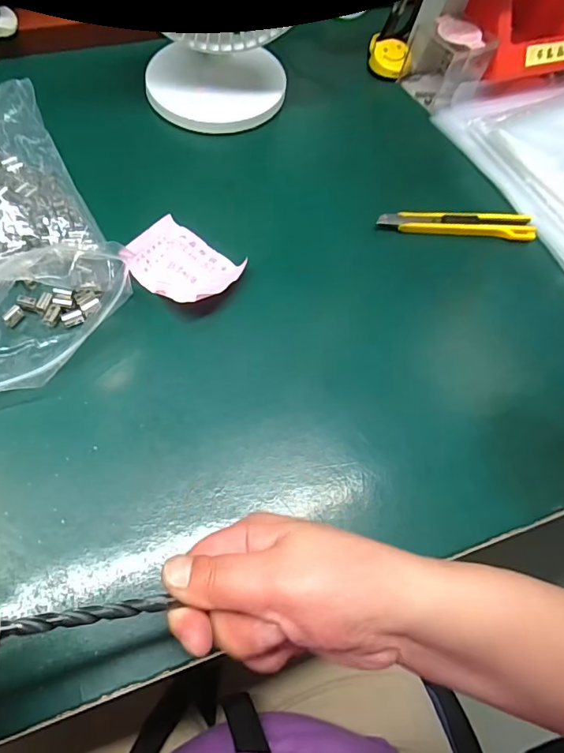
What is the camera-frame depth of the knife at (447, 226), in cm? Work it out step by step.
Opposite edges: (377, 219), (536, 229)
Physical size across the line of sight ≈ 13.0 cm
Apparent size = √((536 − 377)² + (229 − 219)²) = 159 px
Focal length ≈ 490 px
Distance = focal length × physical size / apparent size = 490 × 13.0 / 159 = 40.1 cm
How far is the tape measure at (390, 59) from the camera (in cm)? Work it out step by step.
Opposite edges: (394, 37), (382, 79)
Physical size across the line of sight ≈ 4.4 cm
Apparent size = √((394 − 382)² + (79 − 37)²) = 44 px
Distance = focal length × physical size / apparent size = 490 × 4.4 / 44 = 49.0 cm
